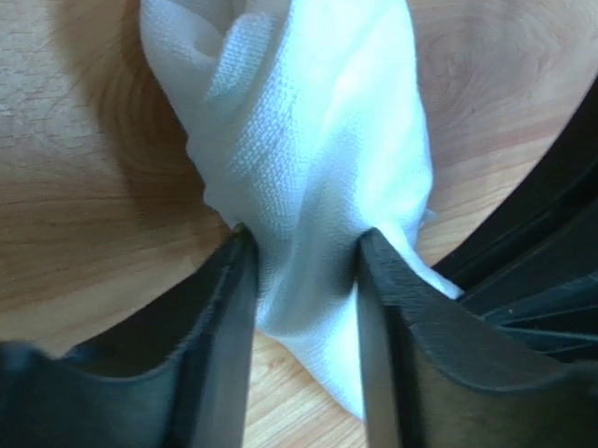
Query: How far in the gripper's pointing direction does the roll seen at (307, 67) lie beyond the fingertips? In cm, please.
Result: 1.4 centimetres
